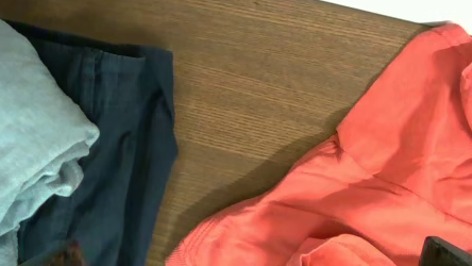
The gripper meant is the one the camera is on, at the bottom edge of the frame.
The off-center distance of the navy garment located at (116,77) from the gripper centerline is 9.7 cm to the left.
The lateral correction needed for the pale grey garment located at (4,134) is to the left.
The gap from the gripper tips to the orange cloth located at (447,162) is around 25.2 cm.
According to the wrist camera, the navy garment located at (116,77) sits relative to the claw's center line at 0.3 cm up.
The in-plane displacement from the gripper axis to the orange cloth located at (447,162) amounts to 16.1 cm to the right and 7.5 cm down.
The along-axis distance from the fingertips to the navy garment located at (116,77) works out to 16.3 cm.
